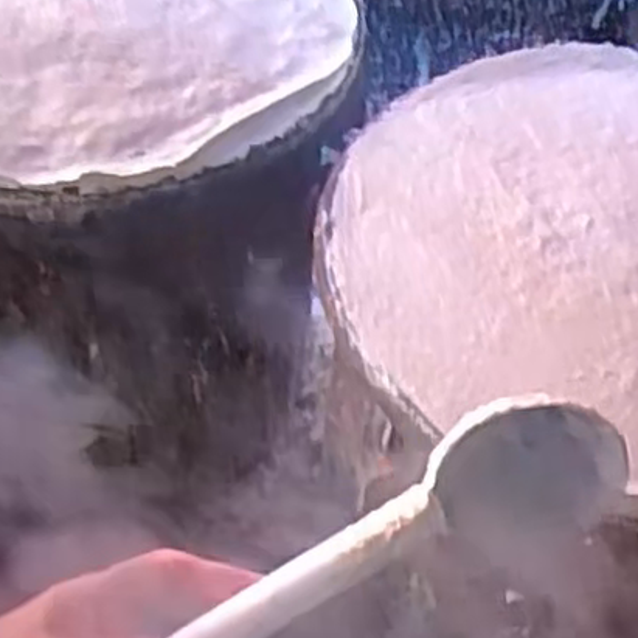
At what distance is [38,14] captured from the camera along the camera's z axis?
30.34 inches

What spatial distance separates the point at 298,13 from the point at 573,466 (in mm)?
458

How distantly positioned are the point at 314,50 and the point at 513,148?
6.63 inches

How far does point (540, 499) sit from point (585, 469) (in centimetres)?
2.6

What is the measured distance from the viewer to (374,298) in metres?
0.651

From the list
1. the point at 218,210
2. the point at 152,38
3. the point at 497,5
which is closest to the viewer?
the point at 218,210

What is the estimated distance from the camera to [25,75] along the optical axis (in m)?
0.742

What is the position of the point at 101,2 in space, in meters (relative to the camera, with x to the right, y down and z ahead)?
(-0.160, -0.234, 0.799)

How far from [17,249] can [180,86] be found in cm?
16.0

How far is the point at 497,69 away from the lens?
31.45 inches

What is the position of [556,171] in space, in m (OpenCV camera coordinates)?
(0.156, -0.097, 0.718)

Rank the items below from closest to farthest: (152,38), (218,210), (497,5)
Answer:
(218,210)
(152,38)
(497,5)

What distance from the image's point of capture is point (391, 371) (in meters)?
0.635

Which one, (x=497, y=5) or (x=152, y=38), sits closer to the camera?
(x=152, y=38)

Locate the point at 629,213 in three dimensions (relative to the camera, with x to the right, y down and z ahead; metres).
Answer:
(0.199, -0.068, 0.701)

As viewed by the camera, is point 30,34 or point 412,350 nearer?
point 412,350

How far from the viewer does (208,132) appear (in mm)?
736

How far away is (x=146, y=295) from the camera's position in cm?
76.0

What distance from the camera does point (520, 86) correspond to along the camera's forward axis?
786mm

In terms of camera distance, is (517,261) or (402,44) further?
(402,44)

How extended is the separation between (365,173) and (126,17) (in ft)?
0.743

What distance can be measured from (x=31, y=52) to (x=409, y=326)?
339 millimetres

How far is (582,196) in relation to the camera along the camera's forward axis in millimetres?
701
